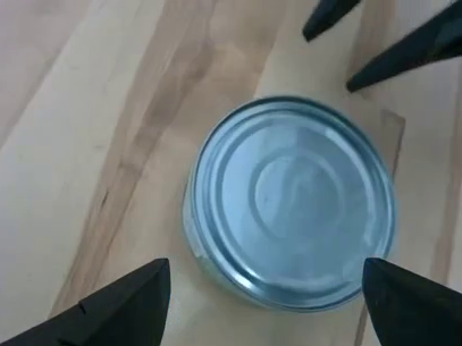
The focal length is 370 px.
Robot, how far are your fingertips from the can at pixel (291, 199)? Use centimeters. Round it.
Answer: The can at pixel (291, 199) is 4 cm away.
